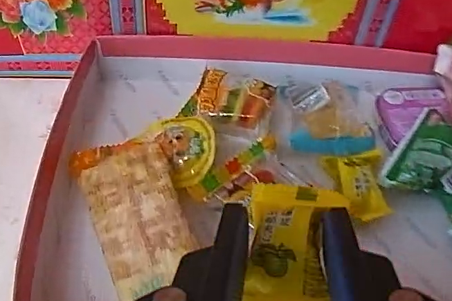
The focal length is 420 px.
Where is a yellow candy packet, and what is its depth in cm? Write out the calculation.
Location: (354, 174)
Endpoints: (349, 155), (363, 222)
Span in pixels = sqrt((363 - 349)**2 + (222 - 155)**2) = 68 px
Physical span ~ 3.5 cm
Depth = focal length * physical span / span in pixels = 420 * 3.5 / 68 = 21.6 cm
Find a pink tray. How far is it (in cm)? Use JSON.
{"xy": [131, 81], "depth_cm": 24.9}
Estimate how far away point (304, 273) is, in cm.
10.8
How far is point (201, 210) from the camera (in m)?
0.192
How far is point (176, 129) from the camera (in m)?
0.203
